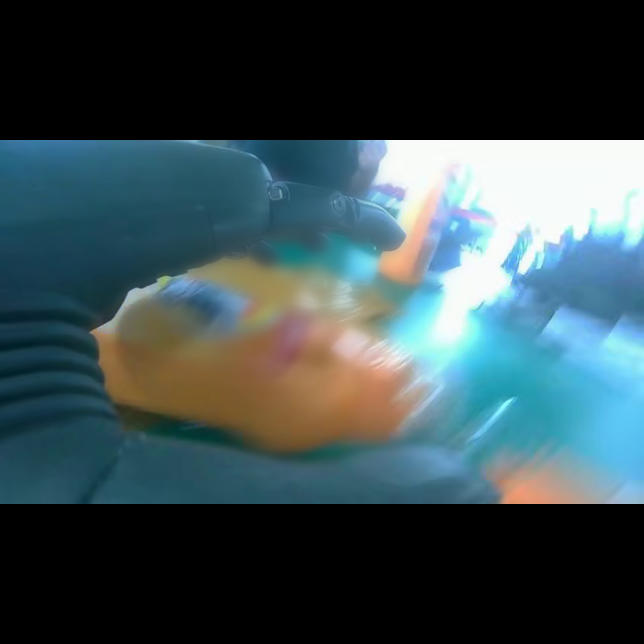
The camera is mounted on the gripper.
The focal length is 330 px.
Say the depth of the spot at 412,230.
503 millimetres.

